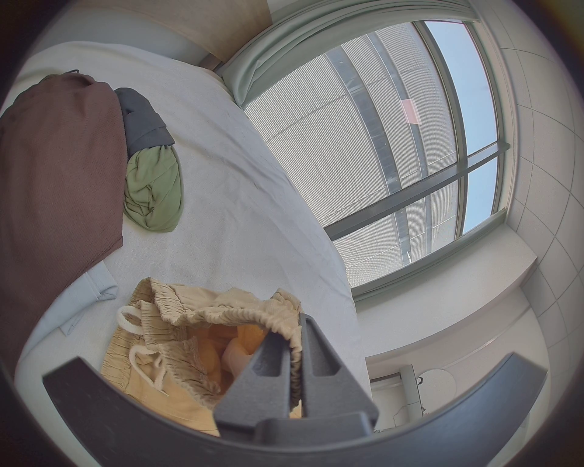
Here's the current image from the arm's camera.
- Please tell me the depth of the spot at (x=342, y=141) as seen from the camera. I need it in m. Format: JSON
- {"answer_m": 1.048}
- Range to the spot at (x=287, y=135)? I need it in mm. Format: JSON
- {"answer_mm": 1015}
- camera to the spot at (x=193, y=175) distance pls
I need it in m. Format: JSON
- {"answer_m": 0.283}
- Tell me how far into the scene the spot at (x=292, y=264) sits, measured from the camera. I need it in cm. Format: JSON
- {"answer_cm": 52.3}
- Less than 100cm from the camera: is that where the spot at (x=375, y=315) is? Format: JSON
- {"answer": false}
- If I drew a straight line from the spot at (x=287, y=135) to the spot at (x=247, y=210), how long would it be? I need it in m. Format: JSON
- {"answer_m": 0.879}
